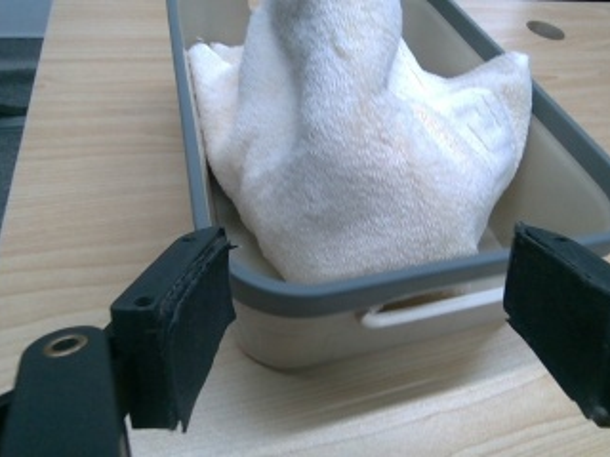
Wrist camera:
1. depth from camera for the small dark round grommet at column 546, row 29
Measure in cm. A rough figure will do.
Looks like 50 centimetres.
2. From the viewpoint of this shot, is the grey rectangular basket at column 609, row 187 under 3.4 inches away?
no
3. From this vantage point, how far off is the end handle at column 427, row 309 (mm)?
About 173 millimetres.
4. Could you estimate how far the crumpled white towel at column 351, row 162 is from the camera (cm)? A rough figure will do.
I'd say 15 centimetres.
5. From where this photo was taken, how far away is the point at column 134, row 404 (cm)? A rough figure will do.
7 centimetres from the camera.
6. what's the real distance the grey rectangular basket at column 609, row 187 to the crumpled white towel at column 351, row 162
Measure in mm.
Best guess: 136 millimetres.
